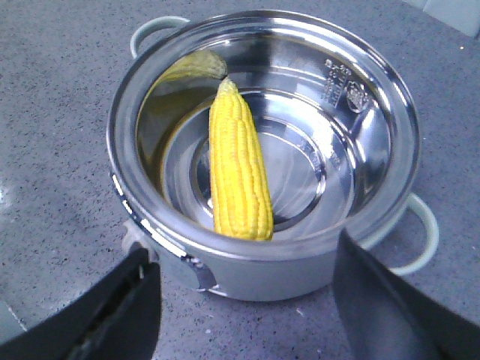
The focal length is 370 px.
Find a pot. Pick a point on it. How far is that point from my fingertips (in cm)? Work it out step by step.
Where the fingertips would meet: pixel (247, 272), depth ≈ 11.7 cm
Pot: pixel (334, 112), depth ≈ 36.1 cm
Forward = object depth - fingertip depth = 36.1 - 11.7 = 24.4 cm
Right of the fingertips ≈ 9.1 cm
Down from the fingertips ≈ -9.0 cm
Distance = √(forward² + right² + down²) = √(24.4² + 9.1² + (-9.0)²) = 27.6 cm
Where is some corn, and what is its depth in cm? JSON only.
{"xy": [241, 195], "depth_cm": 29.2}
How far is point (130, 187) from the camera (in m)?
0.256
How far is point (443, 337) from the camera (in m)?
0.065
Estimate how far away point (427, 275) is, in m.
0.366
